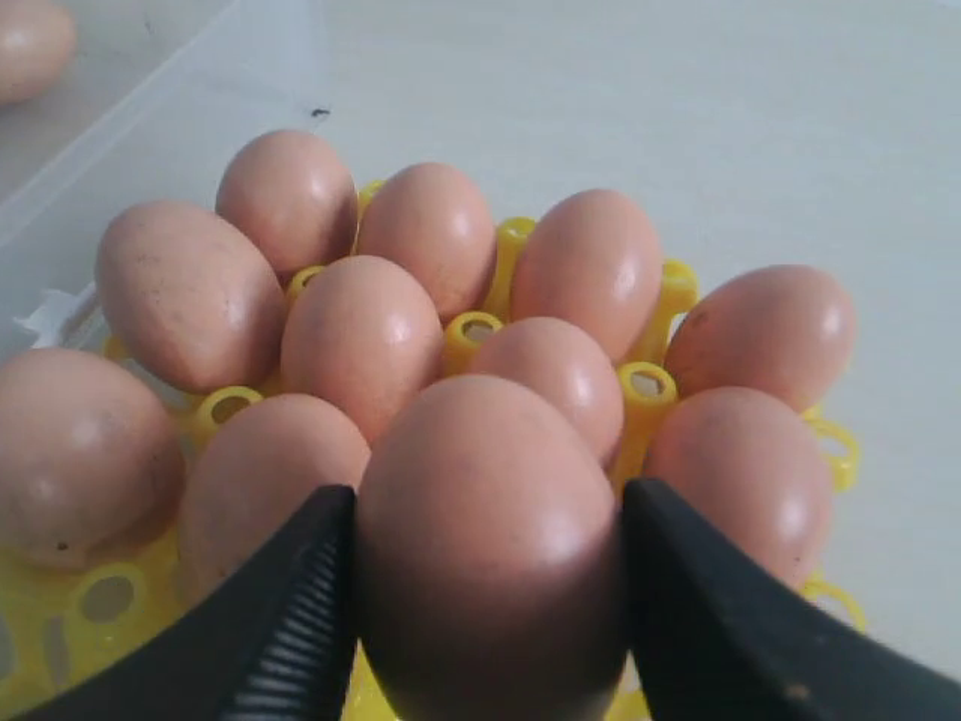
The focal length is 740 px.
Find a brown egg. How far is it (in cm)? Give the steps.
Position in the image: (488, 552)
Edges: (356, 548), (617, 548)
Apparent size = 617 - 356 = 261 px
True size: about 3.6 cm
Distance from the camera = focal length * true size / apparent size = 740 * 3.6 / 261 = 10.2 cm
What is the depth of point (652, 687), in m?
0.104
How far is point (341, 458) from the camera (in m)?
0.155
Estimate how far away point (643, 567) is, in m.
0.104
